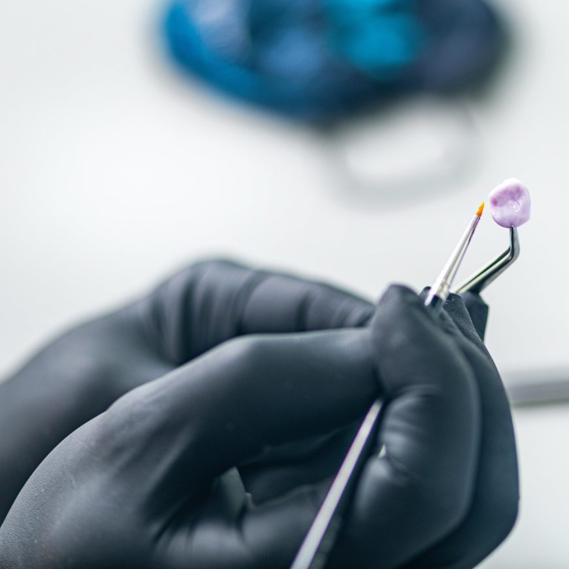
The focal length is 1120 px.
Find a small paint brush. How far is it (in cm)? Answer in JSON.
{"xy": [451, 267], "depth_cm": 22.4}
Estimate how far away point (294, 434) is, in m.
0.226
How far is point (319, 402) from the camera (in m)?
0.224
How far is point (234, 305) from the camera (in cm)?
30.2
